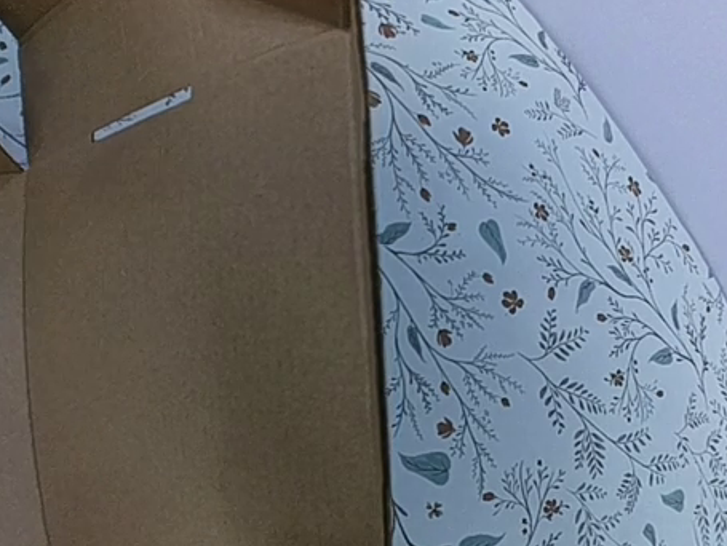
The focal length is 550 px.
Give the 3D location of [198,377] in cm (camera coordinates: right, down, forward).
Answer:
(-4.8, 3.0, 15.3)

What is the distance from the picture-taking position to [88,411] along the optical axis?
0.18 m

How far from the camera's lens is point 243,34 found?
0.491 feet

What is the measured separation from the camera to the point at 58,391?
190 mm

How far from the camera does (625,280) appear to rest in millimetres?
405

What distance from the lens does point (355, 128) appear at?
130 mm

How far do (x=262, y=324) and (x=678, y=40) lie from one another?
1.420 ft

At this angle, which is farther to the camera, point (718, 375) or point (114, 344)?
point (718, 375)

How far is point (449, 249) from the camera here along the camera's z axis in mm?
354

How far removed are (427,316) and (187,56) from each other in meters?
0.22

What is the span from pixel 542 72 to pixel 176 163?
0.39 meters

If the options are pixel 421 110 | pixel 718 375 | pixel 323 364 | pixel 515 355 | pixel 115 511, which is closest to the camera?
pixel 323 364

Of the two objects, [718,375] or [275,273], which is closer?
[275,273]

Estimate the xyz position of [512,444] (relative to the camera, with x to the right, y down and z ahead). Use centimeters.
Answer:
(9.4, 10.9, 32.5)

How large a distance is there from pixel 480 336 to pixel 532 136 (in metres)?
0.18

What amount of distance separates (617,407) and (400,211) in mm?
215

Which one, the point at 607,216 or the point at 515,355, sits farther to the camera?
the point at 607,216

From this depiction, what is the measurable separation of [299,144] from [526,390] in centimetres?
26.2

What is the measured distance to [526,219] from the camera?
386mm

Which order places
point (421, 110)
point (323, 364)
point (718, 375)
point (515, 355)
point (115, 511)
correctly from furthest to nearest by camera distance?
point (718, 375) > point (421, 110) > point (515, 355) > point (115, 511) > point (323, 364)

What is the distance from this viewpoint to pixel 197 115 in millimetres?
158

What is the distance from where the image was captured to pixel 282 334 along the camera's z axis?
138 millimetres

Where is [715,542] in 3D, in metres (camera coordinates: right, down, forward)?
(0.304, 0.231, 0.362)
